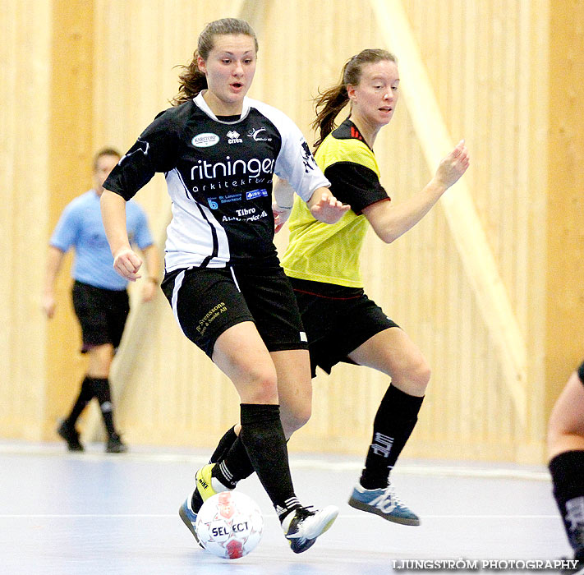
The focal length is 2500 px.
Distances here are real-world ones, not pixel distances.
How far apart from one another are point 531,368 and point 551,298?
486mm

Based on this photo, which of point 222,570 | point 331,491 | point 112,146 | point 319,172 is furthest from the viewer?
point 112,146

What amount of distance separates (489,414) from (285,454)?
28.1 ft

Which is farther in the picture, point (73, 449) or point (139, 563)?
point (73, 449)

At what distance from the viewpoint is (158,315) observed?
20.2 meters

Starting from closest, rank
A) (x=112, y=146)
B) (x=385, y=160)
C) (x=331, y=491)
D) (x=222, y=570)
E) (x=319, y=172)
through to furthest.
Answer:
(x=222, y=570)
(x=319, y=172)
(x=331, y=491)
(x=385, y=160)
(x=112, y=146)

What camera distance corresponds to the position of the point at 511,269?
1648cm

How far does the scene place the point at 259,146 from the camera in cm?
858

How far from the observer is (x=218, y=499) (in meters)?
8.23

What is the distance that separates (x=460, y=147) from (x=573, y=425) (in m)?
2.79

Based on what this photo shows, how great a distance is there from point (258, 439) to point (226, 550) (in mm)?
376

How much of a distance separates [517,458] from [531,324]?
2.85 ft

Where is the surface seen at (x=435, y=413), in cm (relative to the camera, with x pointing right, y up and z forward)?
(98, -86, 1705)

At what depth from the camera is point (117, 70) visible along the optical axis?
68.4ft

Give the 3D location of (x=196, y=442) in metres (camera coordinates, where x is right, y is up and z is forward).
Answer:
(-0.74, -1.20, 19.37)

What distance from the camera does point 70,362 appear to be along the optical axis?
67.9ft

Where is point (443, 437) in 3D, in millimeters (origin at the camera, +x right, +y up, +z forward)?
(1030, -1021, 17016)

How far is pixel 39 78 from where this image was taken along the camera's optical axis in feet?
67.2

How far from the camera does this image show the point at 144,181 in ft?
28.4

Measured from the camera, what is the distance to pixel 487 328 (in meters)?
16.5

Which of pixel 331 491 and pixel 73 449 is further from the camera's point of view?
pixel 73 449

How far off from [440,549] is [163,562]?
3.66 ft

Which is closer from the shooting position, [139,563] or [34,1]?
[139,563]
